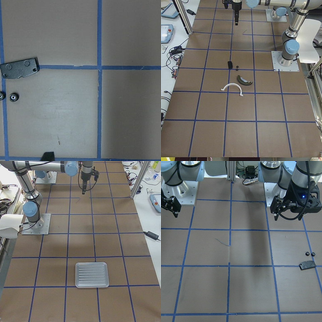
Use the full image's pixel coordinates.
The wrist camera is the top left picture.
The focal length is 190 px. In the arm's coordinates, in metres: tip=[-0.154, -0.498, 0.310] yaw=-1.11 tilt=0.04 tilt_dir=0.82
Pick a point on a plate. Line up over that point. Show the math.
Plate: at (20, 68)
Spot straight below the gripper: (105, 99)
Gap right in the image ≈ -0.203 m
Gap up in the image ≈ 0.081 m
Image right, in the arm's axes = (cos(yaw), sin(yaw)) = (cos(-1.11), sin(-1.11)) = (0.445, -0.896)
Image up, in the arm's axes = (-sin(yaw), cos(yaw)) = (0.896, 0.445)
Move = gap right × image right + gap up × image up = -0.203 × (0.445, -0.896) + 0.081 × (0.896, 0.445) = (-0.018, 0.218) m
Goal = tip + move = (-0.154, -0.498) + (-0.018, 0.218) = (-0.172, -0.280) m
Distance to move = √((-0.018)² + 0.218²) = 0.219 m
Already lined up (within 0.02 m)? 0.219 ≥ 0.02, so no
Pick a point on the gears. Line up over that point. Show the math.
Gears: at (0, 95)
Spot straight below the gripper: (105, 99)
Gap right in the image ≈ -0.260 m
Gap up in the image ≈ 0.016 m
Image right, in the arm's axes = (cos(yaw), sin(yaw)) = (cos(-1.11), sin(-1.11)) = (0.445, -0.896)
Image up, in the arm's axes = (-sin(yaw), cos(yaw)) = (0.896, 0.445)
Move = gap right × image right + gap up × image up = -0.260 × (0.445, -0.896) + 0.016 × (0.896, 0.445) = (-0.101, 0.240) m
Goal = tip + move = (-0.154, -0.498) + (-0.101, 0.240) = (-0.255, -0.258) m
Distance to move = √((-0.101)² + 0.240²) = 0.260 m
Already lined up (within 0.02 m)? 0.260 ≥ 0.02, so no
